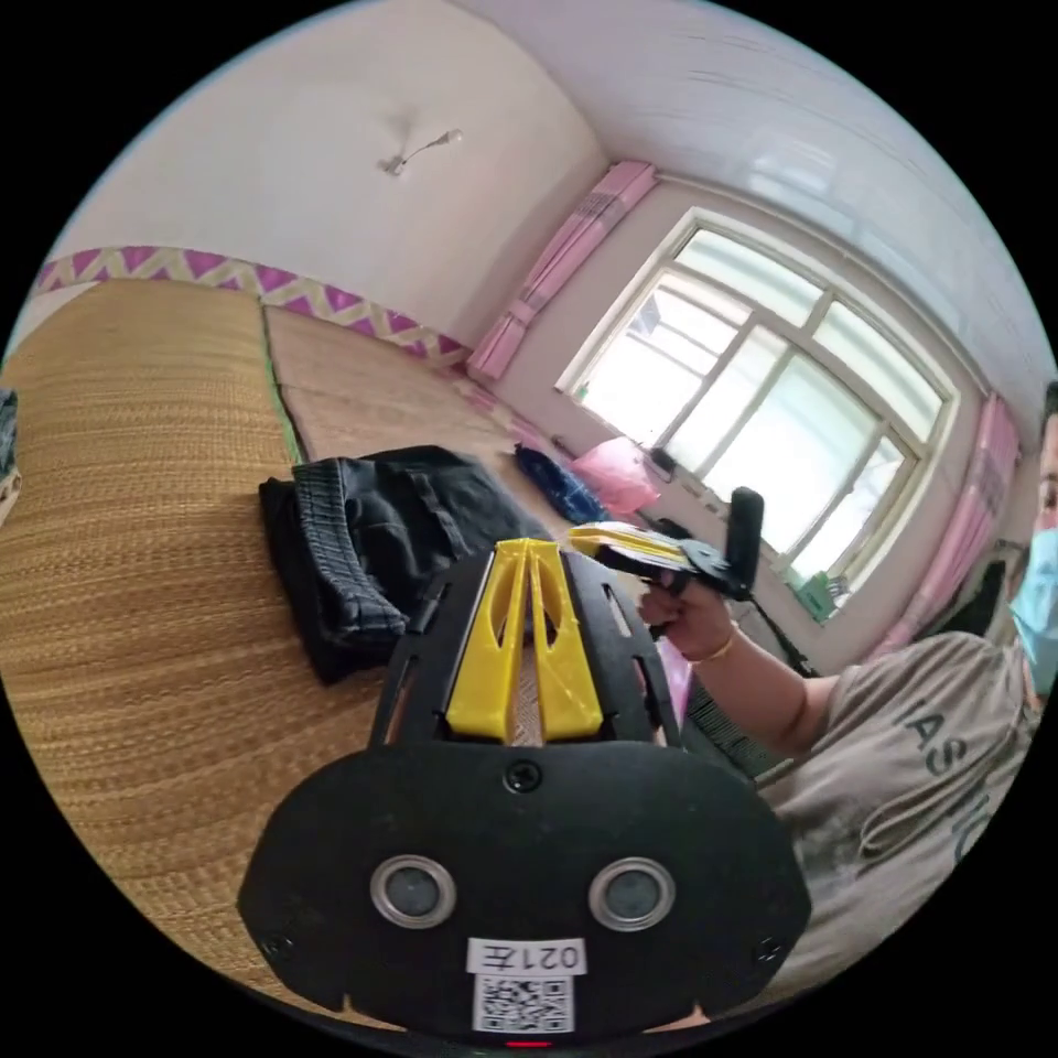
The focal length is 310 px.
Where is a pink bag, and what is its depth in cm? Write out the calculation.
Location: (615, 472)
Edges: (597, 447), (637, 510)
Size in the image = √((637 - 597)² + (510 - 447)²) = 75 px
Actual size ≈ 32.4 cm
Depth = focal length × actual size / size in the image = 310 × 32.4 / 75 = 133.9 cm
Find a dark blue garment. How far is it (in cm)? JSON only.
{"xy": [563, 490], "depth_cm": 88.7}
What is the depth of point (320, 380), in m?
0.61
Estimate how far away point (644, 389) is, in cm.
175.7
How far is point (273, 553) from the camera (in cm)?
23.1
